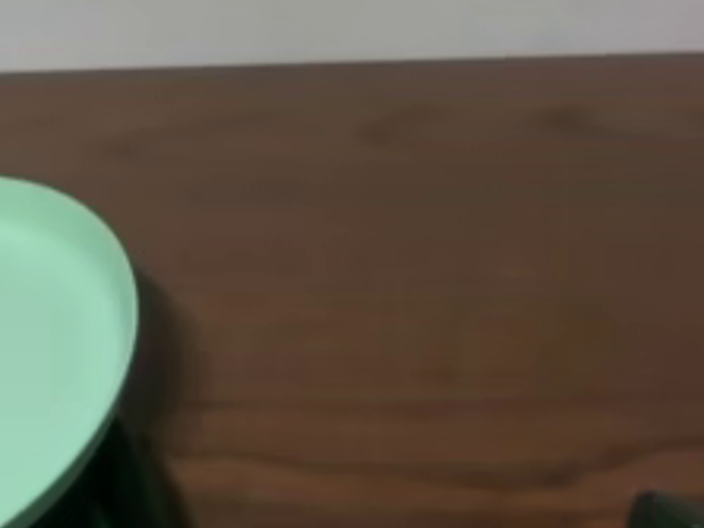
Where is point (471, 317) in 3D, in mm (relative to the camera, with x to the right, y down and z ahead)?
(42, 20, 407)

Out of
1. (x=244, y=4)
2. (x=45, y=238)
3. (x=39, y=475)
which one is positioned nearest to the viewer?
(x=39, y=475)

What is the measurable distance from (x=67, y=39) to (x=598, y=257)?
1.098 feet

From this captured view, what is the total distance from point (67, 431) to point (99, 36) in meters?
0.350

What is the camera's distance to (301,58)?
0.611 m

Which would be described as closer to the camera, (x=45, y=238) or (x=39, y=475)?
(x=39, y=475)

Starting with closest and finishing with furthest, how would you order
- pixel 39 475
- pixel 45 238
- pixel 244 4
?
pixel 39 475 → pixel 45 238 → pixel 244 4

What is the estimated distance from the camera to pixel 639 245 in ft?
1.477

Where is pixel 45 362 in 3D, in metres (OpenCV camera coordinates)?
(-0.103, 0.034, 0.338)

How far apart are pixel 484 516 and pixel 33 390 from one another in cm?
14.5

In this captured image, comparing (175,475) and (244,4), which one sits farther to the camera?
(244,4)

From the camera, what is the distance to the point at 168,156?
1.681ft

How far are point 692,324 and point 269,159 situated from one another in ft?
0.664

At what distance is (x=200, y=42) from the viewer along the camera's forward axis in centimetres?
60.4

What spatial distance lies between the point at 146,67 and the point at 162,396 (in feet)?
0.981

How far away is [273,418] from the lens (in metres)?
0.357

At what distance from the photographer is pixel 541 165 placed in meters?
0.505

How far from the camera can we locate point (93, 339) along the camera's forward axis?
1.102 ft

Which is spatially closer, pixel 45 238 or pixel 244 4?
pixel 45 238

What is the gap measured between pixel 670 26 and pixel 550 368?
295mm

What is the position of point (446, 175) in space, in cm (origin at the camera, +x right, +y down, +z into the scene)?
(4.1, -4.1, 49.7)

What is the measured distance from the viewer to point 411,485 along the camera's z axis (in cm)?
33.6

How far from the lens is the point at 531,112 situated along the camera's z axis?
553 mm
